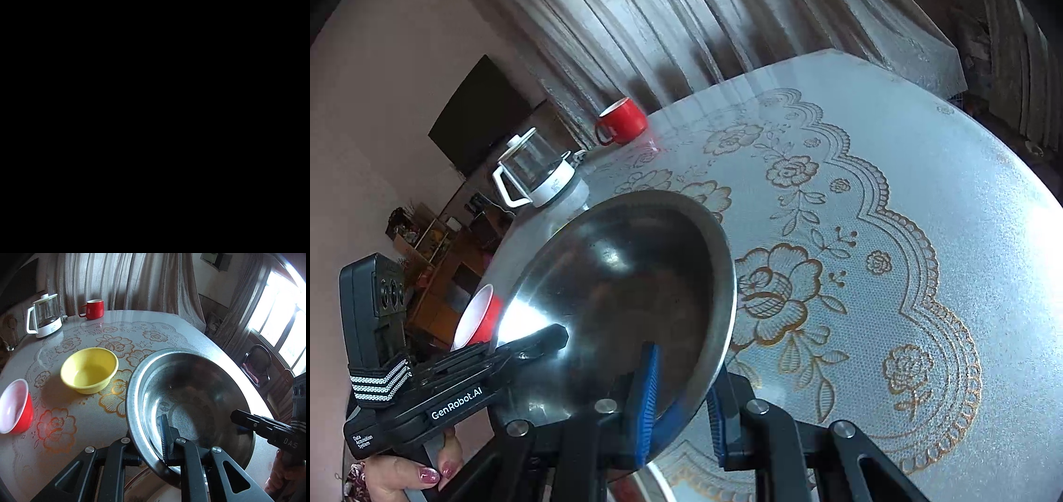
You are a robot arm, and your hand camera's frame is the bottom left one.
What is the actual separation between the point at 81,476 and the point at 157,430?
111 millimetres

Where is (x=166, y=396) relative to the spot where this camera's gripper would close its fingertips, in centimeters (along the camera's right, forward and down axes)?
(2.2, 4.2, -2.1)

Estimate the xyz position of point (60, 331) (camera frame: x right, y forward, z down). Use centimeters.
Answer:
(-37.9, 33.3, -22.7)

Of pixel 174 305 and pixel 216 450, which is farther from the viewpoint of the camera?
pixel 174 305

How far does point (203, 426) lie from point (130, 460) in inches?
5.27

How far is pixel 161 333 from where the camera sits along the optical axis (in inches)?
17.01

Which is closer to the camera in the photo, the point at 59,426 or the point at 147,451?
the point at 147,451

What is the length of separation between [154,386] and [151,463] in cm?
10.3

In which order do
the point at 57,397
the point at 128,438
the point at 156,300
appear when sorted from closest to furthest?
the point at 128,438
the point at 57,397
the point at 156,300

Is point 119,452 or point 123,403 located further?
point 123,403

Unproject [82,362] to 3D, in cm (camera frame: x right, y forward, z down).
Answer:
(-15.5, 22.4, -5.4)

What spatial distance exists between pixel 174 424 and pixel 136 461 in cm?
9.4

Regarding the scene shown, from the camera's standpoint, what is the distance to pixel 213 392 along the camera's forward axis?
18.0 cm

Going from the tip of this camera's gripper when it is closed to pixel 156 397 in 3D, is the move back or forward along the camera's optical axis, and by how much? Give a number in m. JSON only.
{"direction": "forward", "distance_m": 0.033}

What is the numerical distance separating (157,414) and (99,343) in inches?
11.15

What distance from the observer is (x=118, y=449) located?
70 millimetres

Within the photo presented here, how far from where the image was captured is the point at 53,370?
21.6cm

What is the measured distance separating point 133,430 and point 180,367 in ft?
0.390

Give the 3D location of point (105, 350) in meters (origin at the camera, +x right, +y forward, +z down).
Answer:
(-0.102, 0.231, -0.077)

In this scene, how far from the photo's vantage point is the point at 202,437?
15.2 cm

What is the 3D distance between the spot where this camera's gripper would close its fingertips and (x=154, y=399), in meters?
0.037

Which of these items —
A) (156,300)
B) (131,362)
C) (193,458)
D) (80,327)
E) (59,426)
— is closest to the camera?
(193,458)

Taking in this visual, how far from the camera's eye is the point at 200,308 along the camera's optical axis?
1492 millimetres

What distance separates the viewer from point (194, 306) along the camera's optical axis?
1491 millimetres

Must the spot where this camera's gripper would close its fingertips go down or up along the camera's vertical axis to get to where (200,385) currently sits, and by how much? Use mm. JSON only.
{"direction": "up", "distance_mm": 37}

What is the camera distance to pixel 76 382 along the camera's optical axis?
0.692 feet

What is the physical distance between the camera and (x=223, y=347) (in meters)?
1.962
